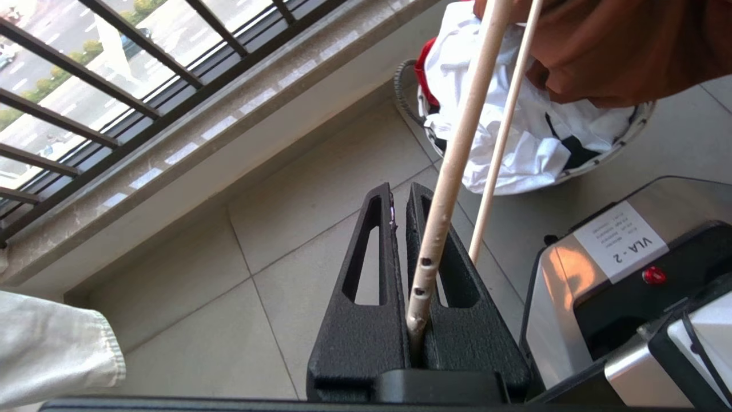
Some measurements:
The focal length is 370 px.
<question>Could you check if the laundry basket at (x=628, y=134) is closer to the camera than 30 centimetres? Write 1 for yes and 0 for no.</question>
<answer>0</answer>
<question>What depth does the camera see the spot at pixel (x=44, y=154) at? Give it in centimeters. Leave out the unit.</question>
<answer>87.0</answer>
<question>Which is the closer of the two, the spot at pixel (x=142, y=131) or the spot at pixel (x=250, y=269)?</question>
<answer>spot at pixel (x=142, y=131)</answer>
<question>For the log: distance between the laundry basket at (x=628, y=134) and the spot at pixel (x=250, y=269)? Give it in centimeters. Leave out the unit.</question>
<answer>93.3</answer>
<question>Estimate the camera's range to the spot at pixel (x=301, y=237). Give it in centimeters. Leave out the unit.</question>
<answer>104.6</answer>
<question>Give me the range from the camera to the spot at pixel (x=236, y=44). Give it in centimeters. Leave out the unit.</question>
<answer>78.5</answer>
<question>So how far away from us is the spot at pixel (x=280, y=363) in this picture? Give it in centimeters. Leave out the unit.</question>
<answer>98.8</answer>
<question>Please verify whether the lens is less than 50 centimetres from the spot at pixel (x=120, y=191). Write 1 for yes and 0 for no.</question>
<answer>0</answer>
